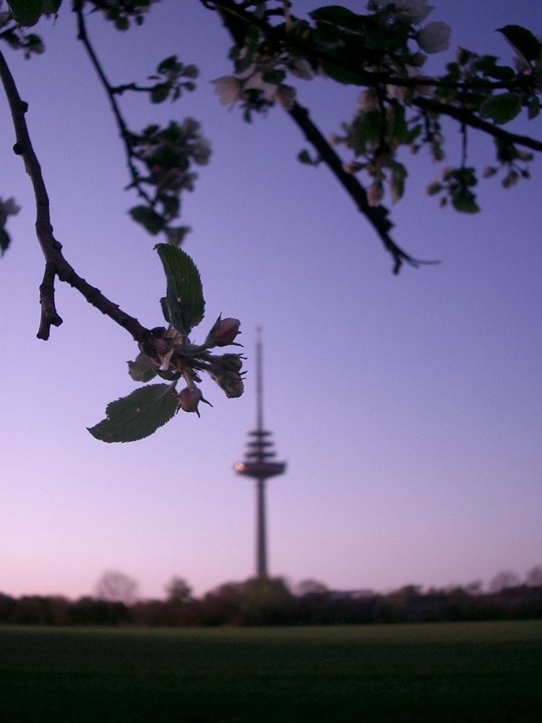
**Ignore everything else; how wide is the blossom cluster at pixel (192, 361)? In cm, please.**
4.7 cm

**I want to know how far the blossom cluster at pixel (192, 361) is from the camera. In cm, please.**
43.0 cm

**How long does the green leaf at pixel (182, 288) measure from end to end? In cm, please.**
3.9 cm

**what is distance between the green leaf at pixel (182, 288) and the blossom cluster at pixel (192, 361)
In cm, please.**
3.2 cm

